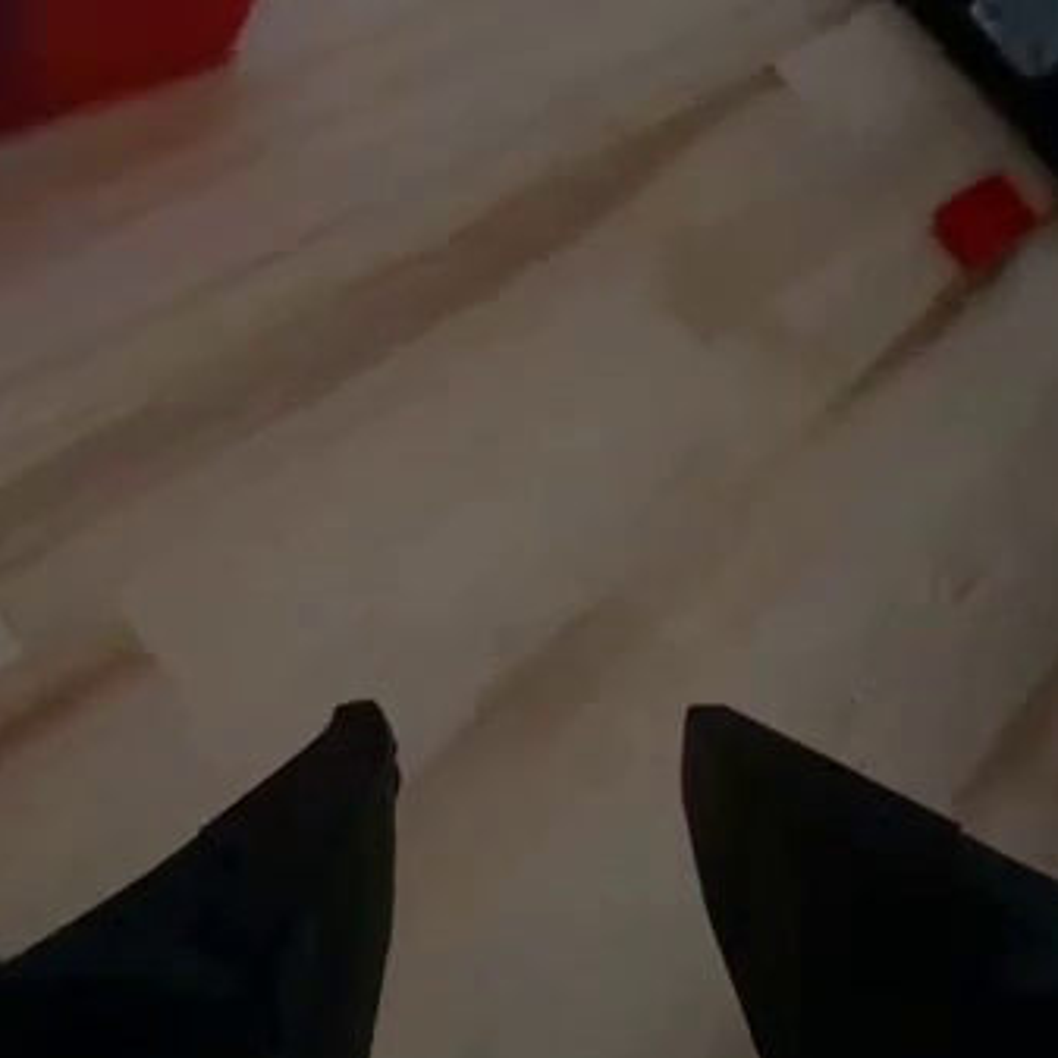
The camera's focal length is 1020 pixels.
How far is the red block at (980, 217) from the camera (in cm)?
47.1
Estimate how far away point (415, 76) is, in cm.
39.9
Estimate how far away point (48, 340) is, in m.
0.310
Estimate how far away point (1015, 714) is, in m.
0.391
